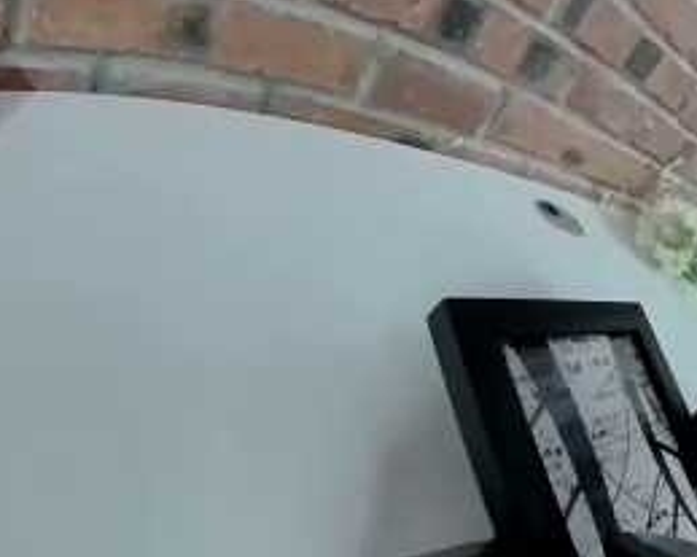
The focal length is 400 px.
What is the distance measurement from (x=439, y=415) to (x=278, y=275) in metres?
0.101

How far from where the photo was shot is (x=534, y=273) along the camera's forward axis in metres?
0.273

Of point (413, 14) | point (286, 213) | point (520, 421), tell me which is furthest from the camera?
point (413, 14)

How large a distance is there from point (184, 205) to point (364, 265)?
99 millimetres

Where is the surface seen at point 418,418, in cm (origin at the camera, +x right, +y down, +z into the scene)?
(2.6, 5.8, 16.6)

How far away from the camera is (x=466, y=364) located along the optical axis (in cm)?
11.0

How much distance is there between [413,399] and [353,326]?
1.76 inches

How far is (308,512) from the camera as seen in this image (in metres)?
0.132

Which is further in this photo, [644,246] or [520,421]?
[644,246]

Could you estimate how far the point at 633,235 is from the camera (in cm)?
40.2

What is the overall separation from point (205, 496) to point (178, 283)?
92 mm

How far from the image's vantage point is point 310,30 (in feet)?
0.949

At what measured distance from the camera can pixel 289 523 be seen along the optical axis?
12.8 centimetres

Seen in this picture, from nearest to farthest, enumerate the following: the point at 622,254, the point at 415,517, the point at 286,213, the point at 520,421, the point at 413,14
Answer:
the point at 520,421, the point at 415,517, the point at 286,213, the point at 413,14, the point at 622,254

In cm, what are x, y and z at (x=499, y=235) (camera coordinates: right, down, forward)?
(11.1, -3.5, 29.9)

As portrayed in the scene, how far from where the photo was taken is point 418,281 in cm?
23.3

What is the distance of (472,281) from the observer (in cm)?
24.7

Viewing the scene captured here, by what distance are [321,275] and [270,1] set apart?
195 millimetres

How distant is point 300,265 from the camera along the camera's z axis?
21.9cm

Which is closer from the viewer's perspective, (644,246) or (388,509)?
(388,509)

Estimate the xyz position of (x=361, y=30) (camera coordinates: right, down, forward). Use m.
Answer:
(-0.003, -0.179, 0.293)

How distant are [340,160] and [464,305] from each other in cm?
21.5
